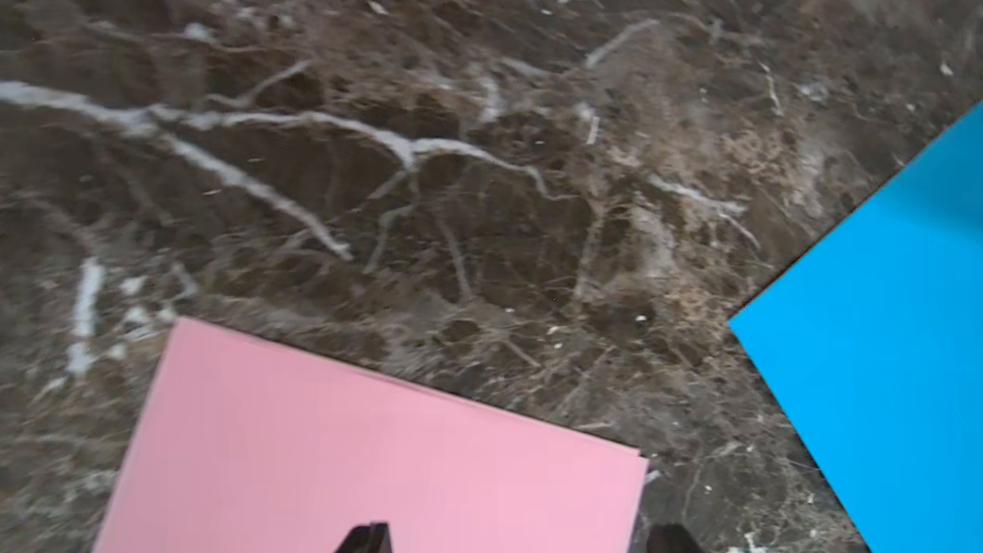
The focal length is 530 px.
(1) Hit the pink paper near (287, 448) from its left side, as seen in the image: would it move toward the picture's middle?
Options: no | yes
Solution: yes
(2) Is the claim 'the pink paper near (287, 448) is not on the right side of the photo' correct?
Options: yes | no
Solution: yes
